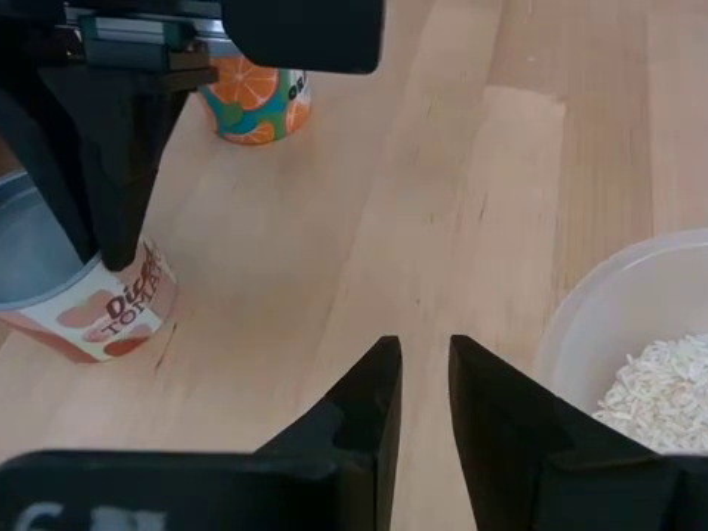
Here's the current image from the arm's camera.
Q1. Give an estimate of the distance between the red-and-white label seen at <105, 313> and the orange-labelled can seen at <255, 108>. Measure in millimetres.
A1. Somewhere around 127 millimetres.

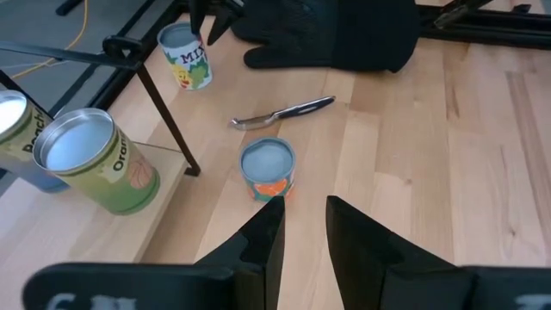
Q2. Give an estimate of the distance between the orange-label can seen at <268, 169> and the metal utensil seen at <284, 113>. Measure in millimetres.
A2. Somewhere around 125 millimetres.

